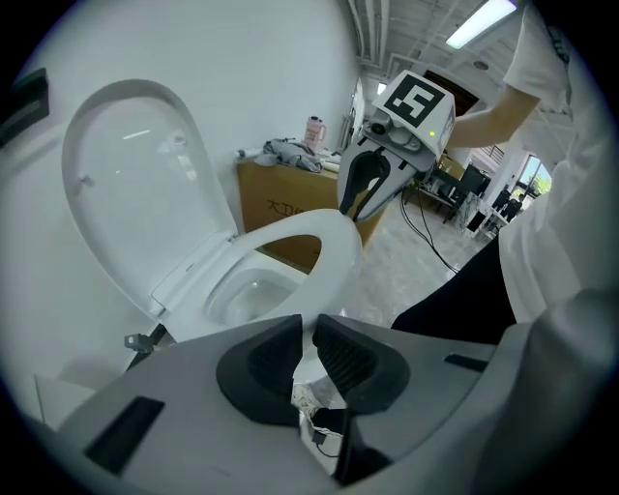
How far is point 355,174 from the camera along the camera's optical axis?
0.620 ft

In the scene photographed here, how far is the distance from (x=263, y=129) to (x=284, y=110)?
298mm

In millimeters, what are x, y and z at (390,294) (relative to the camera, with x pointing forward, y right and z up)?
(1009, 639, -381)

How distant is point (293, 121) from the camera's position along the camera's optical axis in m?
1.035

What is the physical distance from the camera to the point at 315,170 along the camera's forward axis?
64.3 cm

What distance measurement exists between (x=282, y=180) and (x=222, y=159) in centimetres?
33.4

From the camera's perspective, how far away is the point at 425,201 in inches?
99.06

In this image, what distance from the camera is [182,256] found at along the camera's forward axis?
35.7 centimetres

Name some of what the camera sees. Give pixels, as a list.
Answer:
- lid (134, 184)

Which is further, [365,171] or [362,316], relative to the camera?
[362,316]

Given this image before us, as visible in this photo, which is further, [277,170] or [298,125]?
[298,125]

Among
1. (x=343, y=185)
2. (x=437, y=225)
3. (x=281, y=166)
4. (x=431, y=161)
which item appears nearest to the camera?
(x=431, y=161)

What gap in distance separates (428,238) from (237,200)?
234.2 centimetres

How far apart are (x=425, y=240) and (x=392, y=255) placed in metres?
0.828

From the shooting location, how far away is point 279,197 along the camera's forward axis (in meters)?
0.760

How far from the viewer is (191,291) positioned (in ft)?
1.144

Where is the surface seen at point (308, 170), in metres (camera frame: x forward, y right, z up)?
(0.635, 0.003, 0.348)

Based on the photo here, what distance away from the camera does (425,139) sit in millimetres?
102
